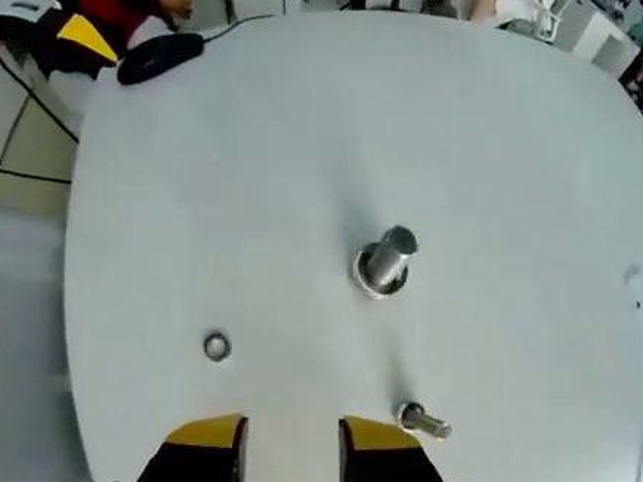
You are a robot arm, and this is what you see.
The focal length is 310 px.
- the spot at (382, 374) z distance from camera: 19.3 centimetres
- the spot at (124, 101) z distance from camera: 28.4 centimetres
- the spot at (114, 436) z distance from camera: 16.0 centimetres
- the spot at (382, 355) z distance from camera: 19.8 centimetres
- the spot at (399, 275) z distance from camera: 20.2 centimetres
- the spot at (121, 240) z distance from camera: 21.9 centimetres
